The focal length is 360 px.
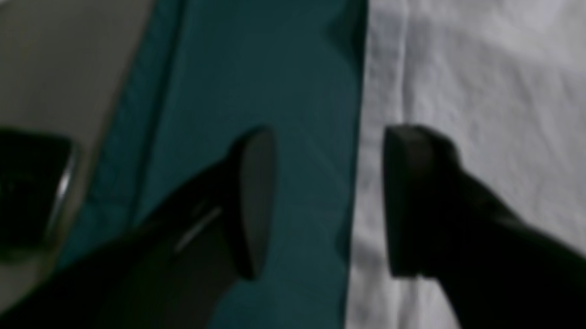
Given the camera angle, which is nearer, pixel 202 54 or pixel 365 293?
pixel 365 293

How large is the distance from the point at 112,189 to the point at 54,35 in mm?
135

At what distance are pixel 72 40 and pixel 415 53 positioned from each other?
0.249 m

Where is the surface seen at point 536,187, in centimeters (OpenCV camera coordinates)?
(16.0, 1.5, 21.5)

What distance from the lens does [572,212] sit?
207 millimetres

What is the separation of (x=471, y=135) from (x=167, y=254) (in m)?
0.221

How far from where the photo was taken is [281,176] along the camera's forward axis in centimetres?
22.9

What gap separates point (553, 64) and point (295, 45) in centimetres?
19.7

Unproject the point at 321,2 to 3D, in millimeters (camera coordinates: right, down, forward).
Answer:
(23, -126, 284)

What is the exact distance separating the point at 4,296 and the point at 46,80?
5.58 inches

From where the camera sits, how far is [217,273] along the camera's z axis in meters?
0.088

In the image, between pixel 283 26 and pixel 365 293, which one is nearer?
pixel 365 293

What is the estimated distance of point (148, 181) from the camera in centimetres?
23.3

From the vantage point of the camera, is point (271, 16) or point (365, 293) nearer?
point (365, 293)

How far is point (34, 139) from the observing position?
0.248 metres

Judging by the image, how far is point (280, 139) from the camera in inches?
9.41

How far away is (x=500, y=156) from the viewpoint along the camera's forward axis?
0.225 metres

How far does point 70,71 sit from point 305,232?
0.658 feet

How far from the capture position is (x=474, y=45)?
0.852 feet

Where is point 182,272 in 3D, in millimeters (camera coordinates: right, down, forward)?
(-22, 22, 74)

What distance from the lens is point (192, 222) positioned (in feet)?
0.251
